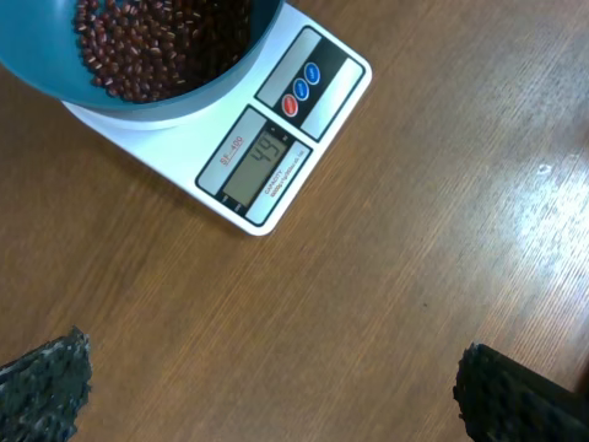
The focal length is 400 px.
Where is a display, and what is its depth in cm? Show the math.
Pixel: (268, 151)
Edges: (234, 198), (275, 139)
Span in the image = √((275 − 234)² + (198 − 139)²) = 72 px
Physical span ≈ 5.1 cm
Distance = focal length × physical span ÷ span in the image = 400 × 5.1 ÷ 72 = 28.3 cm
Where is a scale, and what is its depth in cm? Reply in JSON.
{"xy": [237, 151], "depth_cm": 27.6}
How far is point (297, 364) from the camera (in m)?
0.283
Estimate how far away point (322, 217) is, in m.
0.295
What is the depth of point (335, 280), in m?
0.290
